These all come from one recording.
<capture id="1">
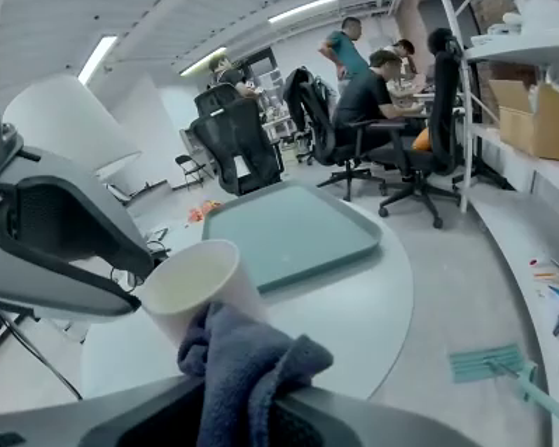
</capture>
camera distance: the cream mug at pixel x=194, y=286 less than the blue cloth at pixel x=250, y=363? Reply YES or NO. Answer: NO.
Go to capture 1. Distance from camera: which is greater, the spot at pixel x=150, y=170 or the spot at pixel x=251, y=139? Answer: The spot at pixel x=150, y=170.
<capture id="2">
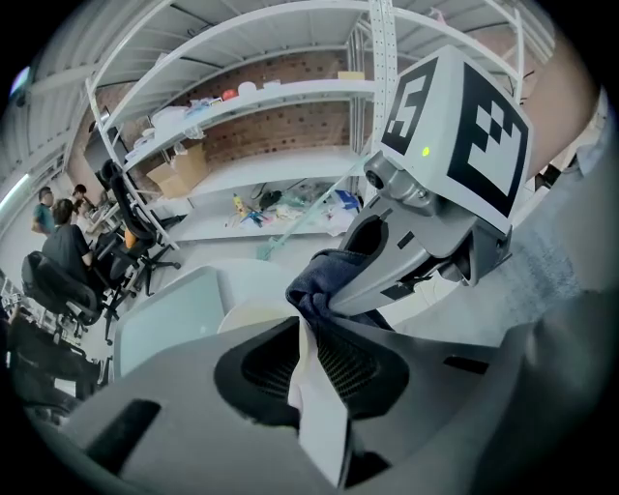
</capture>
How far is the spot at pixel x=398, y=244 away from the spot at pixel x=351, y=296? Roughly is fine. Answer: 49mm.
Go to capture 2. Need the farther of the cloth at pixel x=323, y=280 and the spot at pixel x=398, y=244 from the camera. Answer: The cloth at pixel x=323, y=280.
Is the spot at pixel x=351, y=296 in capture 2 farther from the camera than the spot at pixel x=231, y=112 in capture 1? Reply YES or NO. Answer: NO.
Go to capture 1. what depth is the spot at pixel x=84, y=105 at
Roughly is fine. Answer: 205mm.
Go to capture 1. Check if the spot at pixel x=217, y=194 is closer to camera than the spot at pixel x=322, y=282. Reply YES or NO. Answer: NO.
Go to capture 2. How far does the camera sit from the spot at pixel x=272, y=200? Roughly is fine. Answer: 1258mm.
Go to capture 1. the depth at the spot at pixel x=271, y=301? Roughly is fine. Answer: 215mm.
